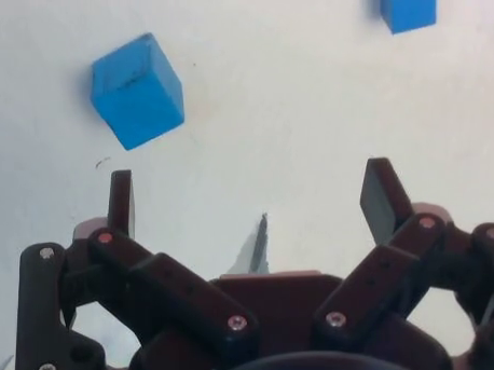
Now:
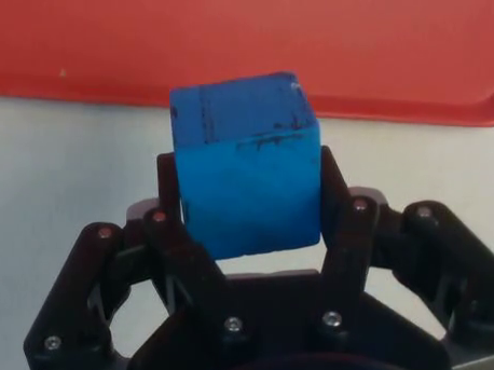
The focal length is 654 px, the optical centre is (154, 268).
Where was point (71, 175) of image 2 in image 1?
out of view
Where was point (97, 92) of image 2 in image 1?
out of view
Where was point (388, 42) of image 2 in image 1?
out of view
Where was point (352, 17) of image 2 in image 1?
out of view
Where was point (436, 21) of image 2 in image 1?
out of view
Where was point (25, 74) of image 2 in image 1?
out of view
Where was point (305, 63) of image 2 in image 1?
out of view
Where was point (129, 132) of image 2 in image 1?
out of view
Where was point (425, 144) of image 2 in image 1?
out of view
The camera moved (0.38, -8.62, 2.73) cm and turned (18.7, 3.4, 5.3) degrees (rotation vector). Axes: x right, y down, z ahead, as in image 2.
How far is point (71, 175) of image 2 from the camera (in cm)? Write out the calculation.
Same point in image 1: out of view, so can't triangulate
Depth ≈ 38.6 cm
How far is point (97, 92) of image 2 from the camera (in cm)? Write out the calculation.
Same point in image 1: out of view, so can't triangulate
Depth ≈ 35.9 cm
